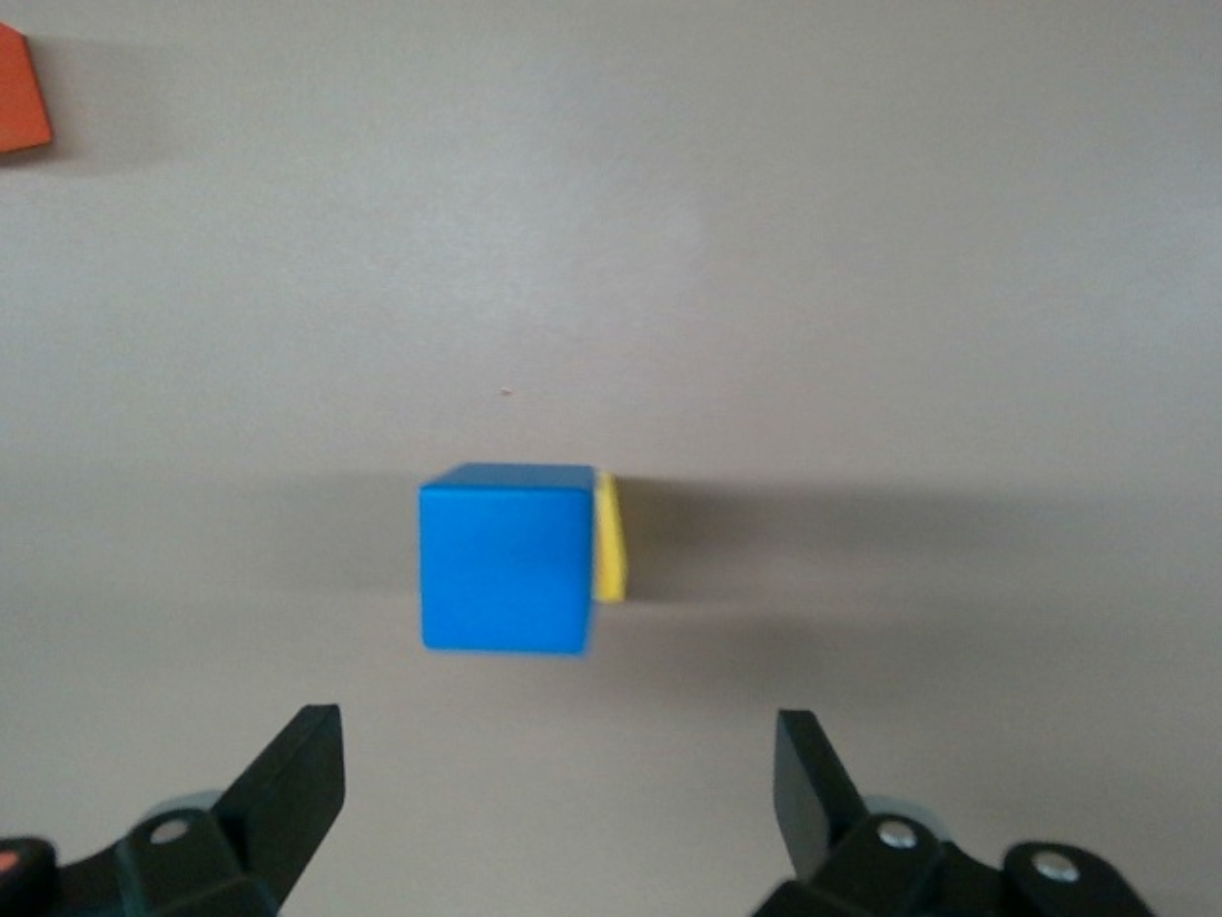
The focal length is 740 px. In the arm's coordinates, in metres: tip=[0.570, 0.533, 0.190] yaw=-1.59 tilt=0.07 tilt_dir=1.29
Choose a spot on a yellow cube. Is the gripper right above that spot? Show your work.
Yellow cube: pixel (610, 539)
Going straight down, the gripper lands at: (611, 564)
Gap right in the image ≈ -0.001 m
Gap up in the image ≈ 0.010 m
Image right, in the arm's axes = (cos(yaw), sin(yaw)) = (cos(-1.59), sin(-1.59)) = (-0.019, -1.000)
Image up, in the arm's axes = (-sin(yaw), cos(yaw)) = (1.000, -0.019)
Move = gap right · image right + gap up · image up = -0.001 · (-0.019, -1.000) + 0.010 · (1.000, -0.019) = (0.010, 0.001) m
Goal = tip + move = (0.570, 0.533) + (0.010, 0.001) = (0.580, 0.534) m
Length of the move = √(0.010² + 0.001²) = 0.010 m
Lined up (within 0.02 m)? 0.010 < 0.02, so yes
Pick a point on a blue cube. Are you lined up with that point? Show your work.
Blue cube: pixel (506, 558)
Going straight down, the gripper lands at: (611, 564)
Gap right in the image ≈ -0.022 m
Gap up in the image ≈ 0.029 m
Image right, in the arm's axes = (cos(yaw), sin(yaw)) = (cos(-1.59), sin(-1.59)) = (-0.019, -1.000)
Image up, in the arm's axes = (-sin(yaw), cos(yaw)) = (1.000, -0.019)
Move = gap right · image right + gap up · image up = -0.022 · (-0.019, -1.000) + 0.029 · (1.000, -0.019) = (0.029, 0.021) m
Goal = tip + move = (0.570, 0.533) + (0.029, 0.021) = (0.599, 0.554) m
Length of the move = √(0.029² + 0.021²) = 0.036 m
Lined up (within 0.02 m)? 0.036 ≥ 0.02, so no
